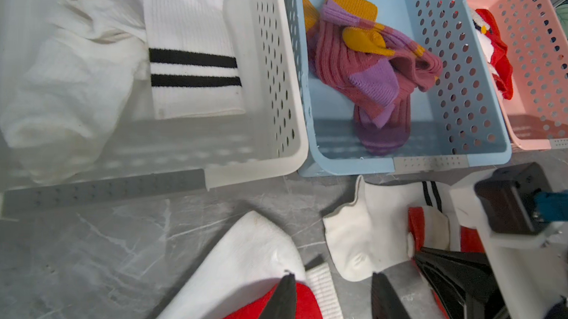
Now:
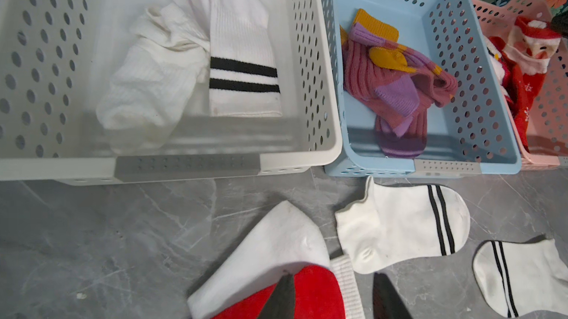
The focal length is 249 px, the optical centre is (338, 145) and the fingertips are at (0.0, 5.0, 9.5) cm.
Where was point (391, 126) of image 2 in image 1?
[370, 116]
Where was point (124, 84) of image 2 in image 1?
[36, 88]
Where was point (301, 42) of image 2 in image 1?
[262, 25]
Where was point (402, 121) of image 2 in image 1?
[381, 110]
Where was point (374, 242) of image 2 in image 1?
[366, 247]
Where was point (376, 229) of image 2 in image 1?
[368, 233]
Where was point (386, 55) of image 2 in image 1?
[361, 36]
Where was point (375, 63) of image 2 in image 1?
[349, 46]
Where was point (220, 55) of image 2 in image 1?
[161, 46]
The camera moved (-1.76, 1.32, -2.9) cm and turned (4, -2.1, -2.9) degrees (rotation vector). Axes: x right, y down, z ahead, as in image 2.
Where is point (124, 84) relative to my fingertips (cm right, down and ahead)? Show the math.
Match in image 1: (36, 88)
Lens distortion: small
Corrected for the turn = (36, 88) rotated by (-4, 2.1, 2.9) degrees = (64, 94)
Parallax in x = 64 - 124 = -60 px
Pixels from centre = 64 - 338 = -274 px
Depth = (focal length × move right - pixels from centre × move ahead) / parallax = (249 × (-1.76) - (-274) × (-2.9)) / (-60) = (-438.24 - 794.6) / (-60) = -1232.84 / (-60) = 20.5 cm
Right of the camera ≈ -17.6 cm
Down from the camera ≈ -4.8 cm
Offset = (right, down, depth) - fingertips = (-17.6, -4.8, 20.5) - (0.0, 5.0, 9.5) = (-17.6, -9.8, 11.0) cm
Would closing now pinch that exact spot? no
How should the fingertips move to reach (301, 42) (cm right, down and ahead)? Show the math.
Match in image 1: (262, 25)
Lens distortion: small
Corrected for the turn = (262, 25) rotated by (-4, 2.1, 2.9) degrees = (279, 44)
Parallax in x = 279 - 301 = -22 px
Pixels from centre = 279 - 338 = -59 px
Depth = (focal length × move right - pixels from centre × move ahead) / parallax = (249 × (-1.76) - (-59) × (-2.9)) / (-22) = (-438.24 - 171.1) / (-22) = -609.34 / (-22) = 27.7 cm
Right of the camera ≈ -4.1 cm
Down from the camera ≈ -10.7 cm
Offset = (right, down, depth) - fingertips = (-4.1, -10.7, 27.7) - (0.0, 5.0, 9.5) = (-4.1, -15.7, 18.2) cm
Would closing now pinch that exact spot? no
